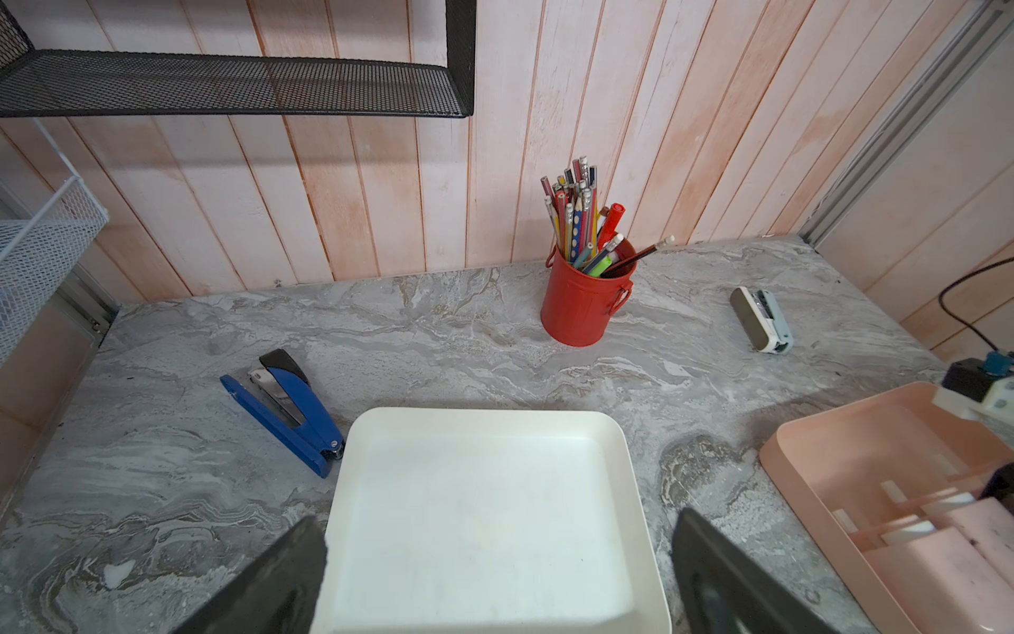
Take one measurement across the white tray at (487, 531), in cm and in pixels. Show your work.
Actual size ≈ 27.1 cm
Edges: (328, 520), (644, 520)
Apparent size = 644 - 328 = 316 px
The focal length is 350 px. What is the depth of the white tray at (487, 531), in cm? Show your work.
Distance = focal length × actual size / apparent size = 350 × 27.1 / 316 = 30.0 cm
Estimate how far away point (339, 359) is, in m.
0.422
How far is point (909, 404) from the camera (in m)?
0.447
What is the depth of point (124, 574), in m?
0.285
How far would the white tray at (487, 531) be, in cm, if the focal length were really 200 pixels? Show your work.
Distance = focal length × actual size / apparent size = 200 × 27.1 / 316 = 17.2 cm
